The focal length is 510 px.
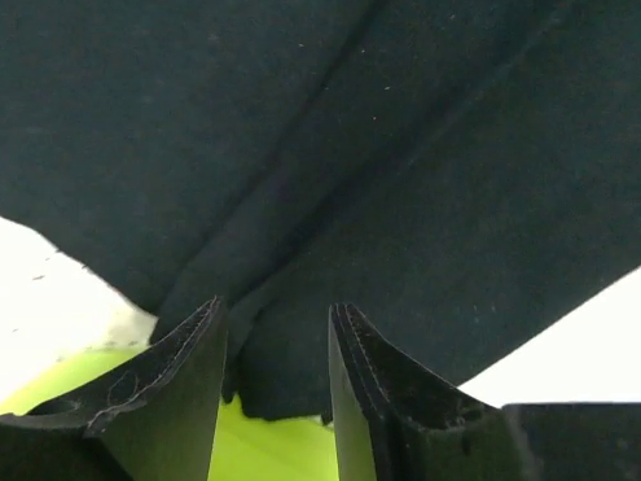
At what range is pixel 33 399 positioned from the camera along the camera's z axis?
20.0 cm

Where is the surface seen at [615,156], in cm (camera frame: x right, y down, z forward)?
(9.5, -2.7, 16.7)

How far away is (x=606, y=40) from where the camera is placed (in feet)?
0.490

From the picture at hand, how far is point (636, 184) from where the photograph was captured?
0.170 metres

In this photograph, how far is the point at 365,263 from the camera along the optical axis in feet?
0.648

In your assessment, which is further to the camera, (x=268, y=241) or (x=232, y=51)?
(x=268, y=241)

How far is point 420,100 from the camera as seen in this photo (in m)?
0.165

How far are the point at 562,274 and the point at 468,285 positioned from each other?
0.034 metres

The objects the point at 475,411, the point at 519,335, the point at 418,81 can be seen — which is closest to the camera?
the point at 475,411

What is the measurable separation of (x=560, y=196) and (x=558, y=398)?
99 mm

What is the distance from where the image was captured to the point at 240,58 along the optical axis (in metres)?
0.168

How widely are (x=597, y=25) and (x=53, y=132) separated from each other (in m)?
0.188

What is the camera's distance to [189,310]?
22.5cm

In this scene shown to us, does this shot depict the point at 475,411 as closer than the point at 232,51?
Yes

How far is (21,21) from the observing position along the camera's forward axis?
17.1 cm

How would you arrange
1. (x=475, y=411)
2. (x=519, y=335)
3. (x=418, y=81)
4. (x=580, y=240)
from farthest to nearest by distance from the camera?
(x=519, y=335), (x=580, y=240), (x=418, y=81), (x=475, y=411)

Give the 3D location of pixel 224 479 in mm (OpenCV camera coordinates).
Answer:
(-36, 90, 187)

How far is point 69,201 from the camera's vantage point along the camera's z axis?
205mm

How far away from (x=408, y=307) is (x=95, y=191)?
0.135 meters

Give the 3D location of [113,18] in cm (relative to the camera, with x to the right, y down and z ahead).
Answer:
(-6.9, -7.4, 16.7)

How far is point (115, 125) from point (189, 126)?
29mm

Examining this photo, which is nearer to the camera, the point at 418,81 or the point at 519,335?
the point at 418,81

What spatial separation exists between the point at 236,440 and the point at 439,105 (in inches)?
5.94
